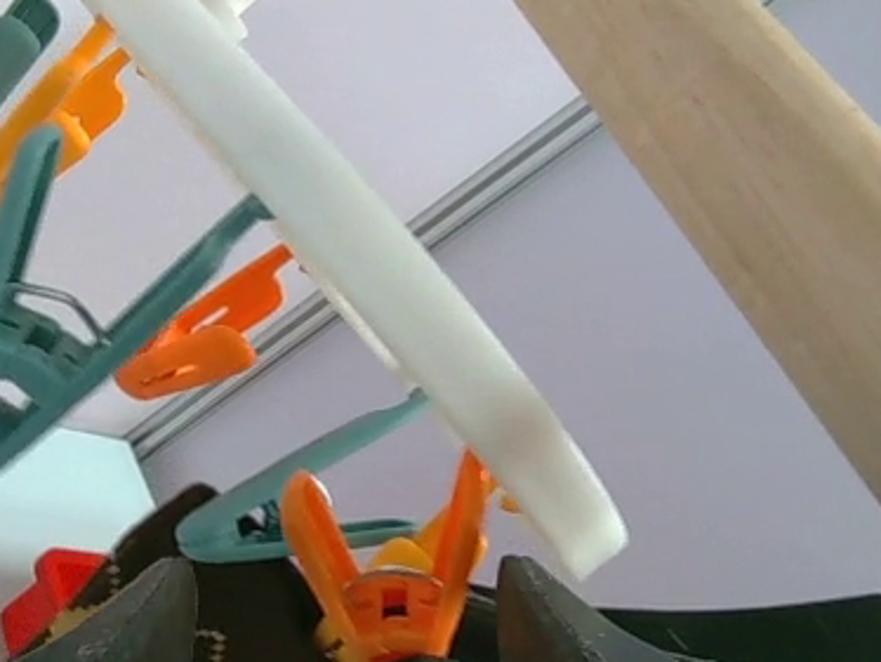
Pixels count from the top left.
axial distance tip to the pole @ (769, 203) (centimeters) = 1.9
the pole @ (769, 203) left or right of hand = right
